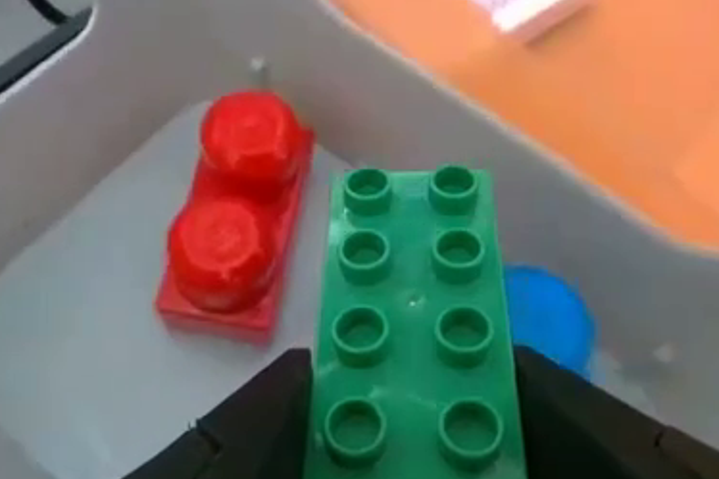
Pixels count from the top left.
Someone sees this photo reflected in a mirror. Which half, left or right, should they look at to find the red brick at column 233, row 212? -> Right.
To slide the red brick at column 233, row 212 toward the green brick at column 416, row 341, which way do I push it, left or right, from the camera's view? -> Right.
